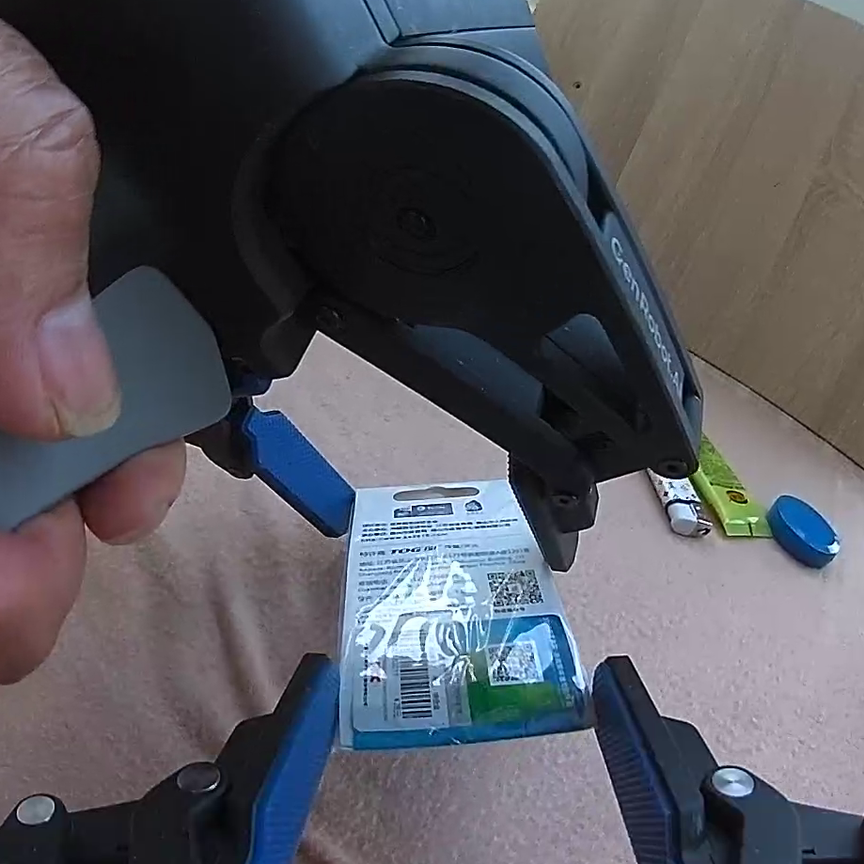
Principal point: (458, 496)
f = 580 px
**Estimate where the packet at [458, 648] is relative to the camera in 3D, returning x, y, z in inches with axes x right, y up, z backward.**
0.0, -1.2, -5.3

